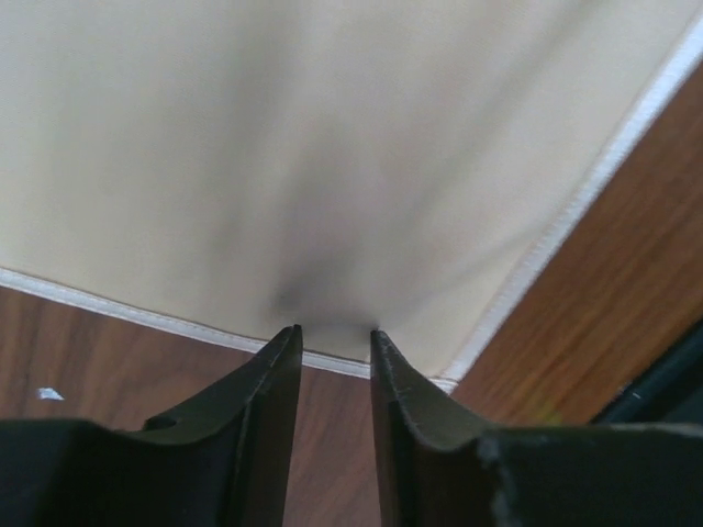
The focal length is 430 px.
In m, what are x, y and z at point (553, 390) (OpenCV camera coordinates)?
(0.082, 0.052, 0.178)

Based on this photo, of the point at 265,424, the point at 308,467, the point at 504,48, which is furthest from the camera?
the point at 308,467

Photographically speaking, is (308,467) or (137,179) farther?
(308,467)

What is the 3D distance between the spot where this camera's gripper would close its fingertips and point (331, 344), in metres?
0.011

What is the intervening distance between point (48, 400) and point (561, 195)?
0.658 ft

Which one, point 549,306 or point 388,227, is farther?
point 549,306

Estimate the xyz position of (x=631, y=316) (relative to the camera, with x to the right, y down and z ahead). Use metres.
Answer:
(0.102, 0.019, 0.159)

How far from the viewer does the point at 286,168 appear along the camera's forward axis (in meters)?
0.122

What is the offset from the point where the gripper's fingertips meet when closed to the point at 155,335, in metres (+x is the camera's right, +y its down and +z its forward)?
(-0.064, 0.000, 0.003)

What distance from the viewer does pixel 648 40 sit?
0.358 ft

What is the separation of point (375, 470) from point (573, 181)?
0.153 metres

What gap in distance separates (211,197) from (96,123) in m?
0.034

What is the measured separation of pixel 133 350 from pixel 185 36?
0.108 m

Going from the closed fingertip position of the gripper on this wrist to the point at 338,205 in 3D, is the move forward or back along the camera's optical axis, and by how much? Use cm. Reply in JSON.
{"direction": "back", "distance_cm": 1.9}

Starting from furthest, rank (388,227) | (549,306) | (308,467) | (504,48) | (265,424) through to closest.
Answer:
(308,467) → (549,306) → (388,227) → (504,48) → (265,424)

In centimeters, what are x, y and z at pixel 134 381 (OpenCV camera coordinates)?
(-8.6, 4.4, 16.2)

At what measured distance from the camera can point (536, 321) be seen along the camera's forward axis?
6.20 inches

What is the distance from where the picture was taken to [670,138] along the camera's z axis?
0.123 metres

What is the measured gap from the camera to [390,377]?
98mm

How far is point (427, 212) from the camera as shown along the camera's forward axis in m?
0.132

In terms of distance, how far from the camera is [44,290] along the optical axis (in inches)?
5.46

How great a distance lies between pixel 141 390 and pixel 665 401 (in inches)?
8.54

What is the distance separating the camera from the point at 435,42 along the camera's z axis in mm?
107

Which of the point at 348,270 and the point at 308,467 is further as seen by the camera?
the point at 308,467

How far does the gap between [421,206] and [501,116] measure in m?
0.033

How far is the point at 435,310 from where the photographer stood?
152mm

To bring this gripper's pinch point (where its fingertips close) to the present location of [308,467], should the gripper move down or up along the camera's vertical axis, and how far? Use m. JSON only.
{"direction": "down", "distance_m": 0.068}
